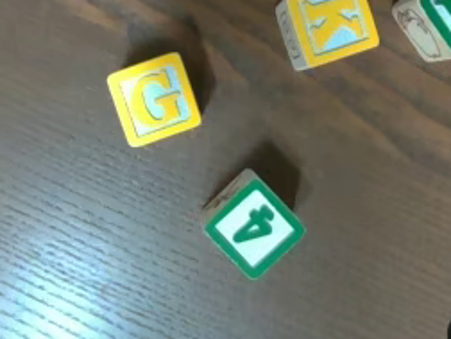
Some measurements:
Q: Measured side to side, is the yellow cube @ (154,99) larger than 70 millimeters?
A: nope
